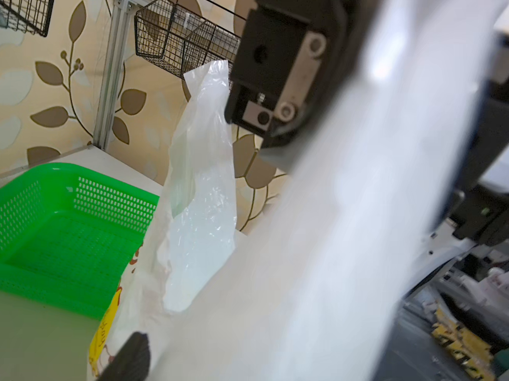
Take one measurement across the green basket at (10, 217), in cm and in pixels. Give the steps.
Real size ≈ 24.5 cm
Edge pixels: (19, 296), (75, 164)
Size in the image = sqrt((75 - 19)^2 + (296 - 164)^2) = 143 px
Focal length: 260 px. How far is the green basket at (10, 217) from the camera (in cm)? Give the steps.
Distance = focal length * real size / size in the image = 260 * 24.5 / 143 = 44.5 cm
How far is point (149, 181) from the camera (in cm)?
77.7
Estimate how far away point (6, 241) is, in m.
0.422
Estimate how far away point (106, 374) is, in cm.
7.2
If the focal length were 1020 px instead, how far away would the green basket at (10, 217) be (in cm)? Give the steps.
Distance = focal length * real size / size in the image = 1020 * 24.5 / 143 = 174.8 cm
